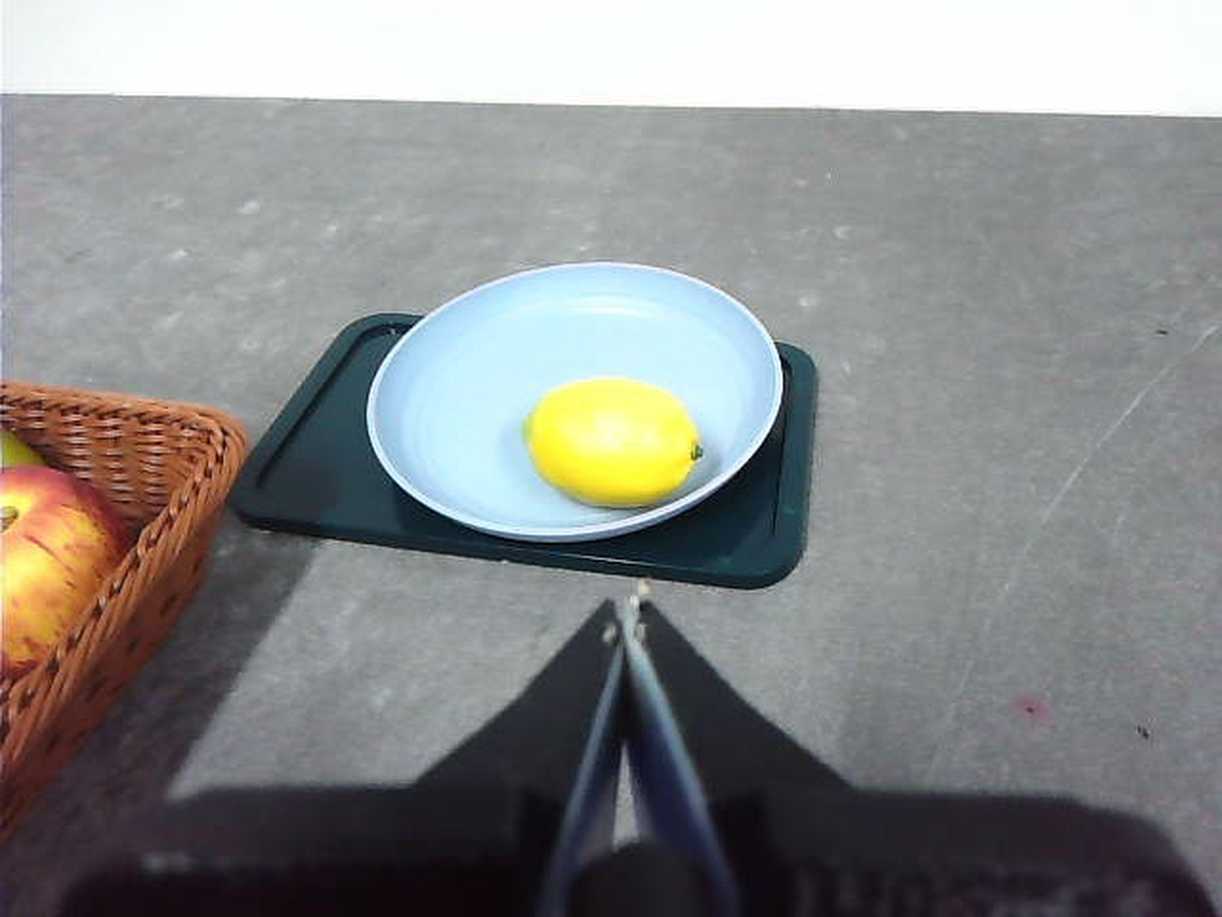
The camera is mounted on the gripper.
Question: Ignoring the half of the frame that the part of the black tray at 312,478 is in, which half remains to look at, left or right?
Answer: right

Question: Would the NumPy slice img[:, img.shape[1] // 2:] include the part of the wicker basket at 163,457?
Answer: no

